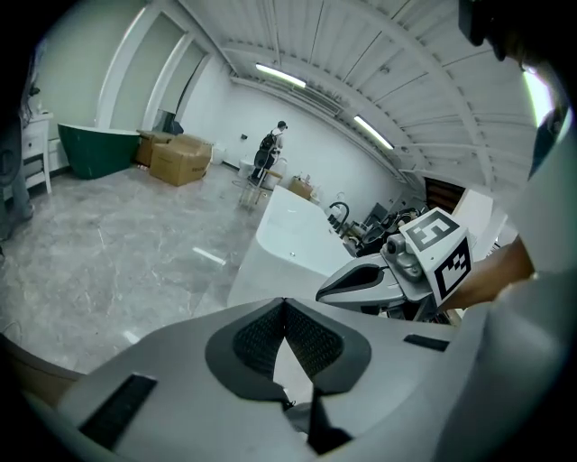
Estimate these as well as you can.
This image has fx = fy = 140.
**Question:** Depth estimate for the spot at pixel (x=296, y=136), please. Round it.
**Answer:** 143 inches

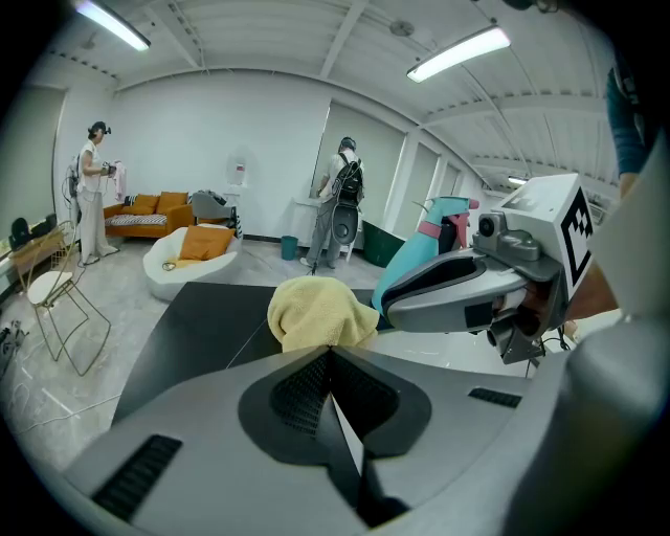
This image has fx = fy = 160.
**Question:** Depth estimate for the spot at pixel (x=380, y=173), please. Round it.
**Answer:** 107 inches

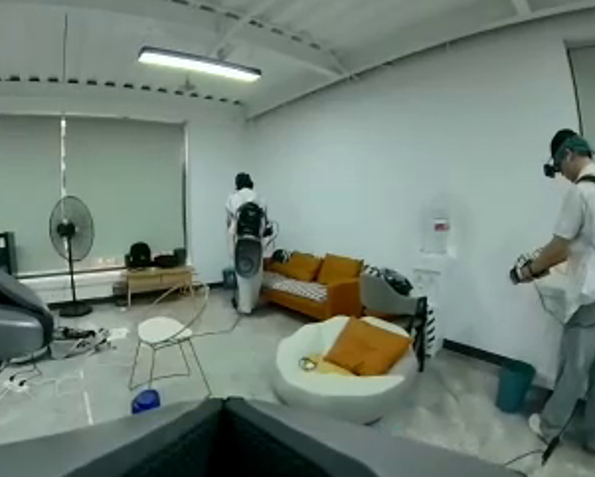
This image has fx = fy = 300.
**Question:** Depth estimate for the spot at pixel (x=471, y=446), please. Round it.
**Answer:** 57 inches

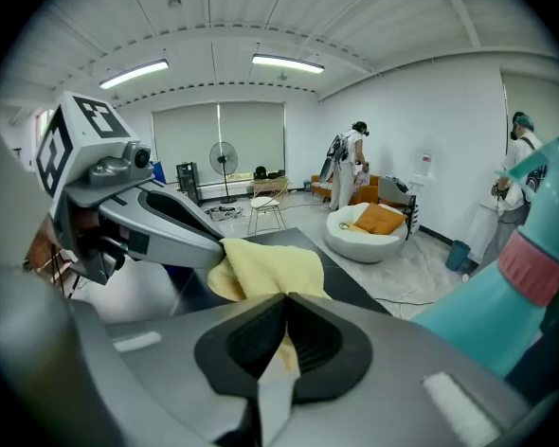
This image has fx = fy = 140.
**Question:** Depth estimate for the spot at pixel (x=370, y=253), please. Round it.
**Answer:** 47 inches

